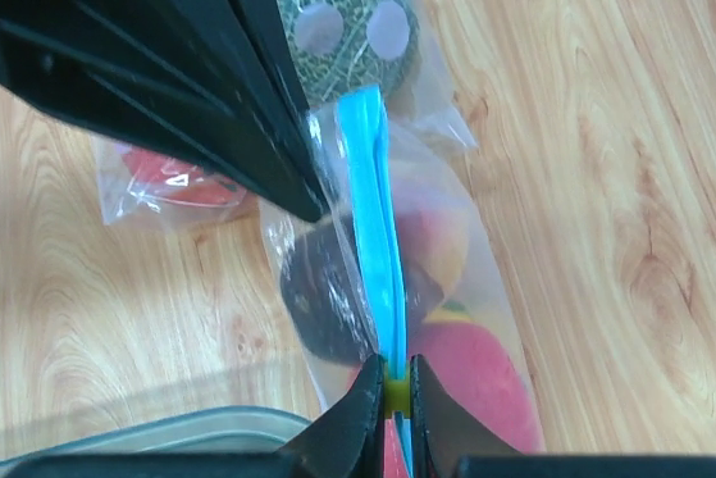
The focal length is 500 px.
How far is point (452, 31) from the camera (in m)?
0.366
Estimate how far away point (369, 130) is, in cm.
11.7
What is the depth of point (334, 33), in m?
0.238
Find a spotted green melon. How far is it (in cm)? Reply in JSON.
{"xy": [350, 45], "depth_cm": 24.4}
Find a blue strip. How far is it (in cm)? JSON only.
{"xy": [361, 109], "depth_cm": 11.5}
